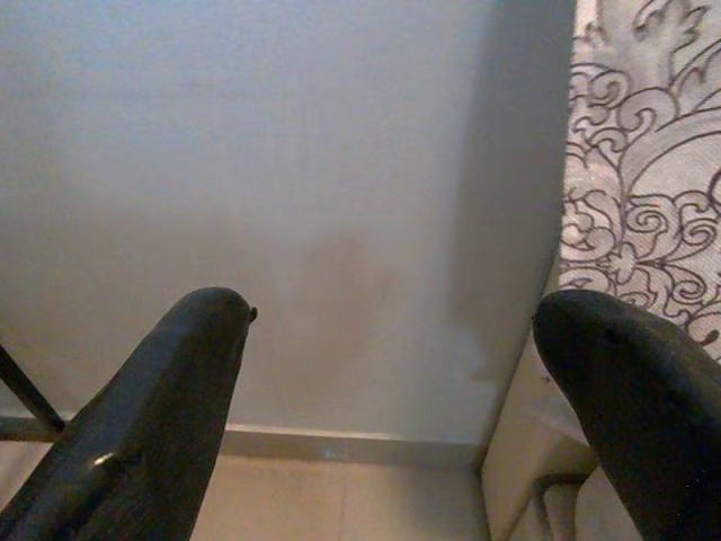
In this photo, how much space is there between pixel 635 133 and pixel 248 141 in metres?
0.34

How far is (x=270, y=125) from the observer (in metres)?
0.44

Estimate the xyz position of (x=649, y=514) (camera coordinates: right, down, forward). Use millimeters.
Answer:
(45, 39, 71)

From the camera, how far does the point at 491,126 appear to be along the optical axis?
42.6 centimetres

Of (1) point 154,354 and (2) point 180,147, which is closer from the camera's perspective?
(1) point 154,354

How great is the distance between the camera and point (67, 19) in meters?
0.40

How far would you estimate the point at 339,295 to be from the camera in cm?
57.7

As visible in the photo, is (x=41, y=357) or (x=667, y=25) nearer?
(x=667, y=25)

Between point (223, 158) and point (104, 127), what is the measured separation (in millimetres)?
121

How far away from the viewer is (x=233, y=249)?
54.4cm

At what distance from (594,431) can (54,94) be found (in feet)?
1.73

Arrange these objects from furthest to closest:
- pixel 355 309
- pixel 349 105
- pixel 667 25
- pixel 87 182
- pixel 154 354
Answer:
1. pixel 355 309
2. pixel 87 182
3. pixel 349 105
4. pixel 667 25
5. pixel 154 354

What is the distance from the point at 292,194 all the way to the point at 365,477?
587 millimetres

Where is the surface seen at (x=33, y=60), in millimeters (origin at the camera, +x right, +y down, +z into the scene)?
(-302, -189, 421)

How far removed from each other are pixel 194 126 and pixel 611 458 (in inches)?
18.01

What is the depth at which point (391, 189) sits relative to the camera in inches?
18.79

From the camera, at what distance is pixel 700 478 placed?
61mm

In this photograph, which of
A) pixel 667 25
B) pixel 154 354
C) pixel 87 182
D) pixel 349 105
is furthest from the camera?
pixel 87 182

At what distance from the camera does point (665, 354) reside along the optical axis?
0.225ft

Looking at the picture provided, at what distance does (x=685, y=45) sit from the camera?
218mm

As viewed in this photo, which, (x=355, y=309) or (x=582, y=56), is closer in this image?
(x=582, y=56)

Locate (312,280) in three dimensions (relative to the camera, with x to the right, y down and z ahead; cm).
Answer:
(-5.9, 1.8, 56.4)

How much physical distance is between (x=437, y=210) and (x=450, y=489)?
1.892 feet
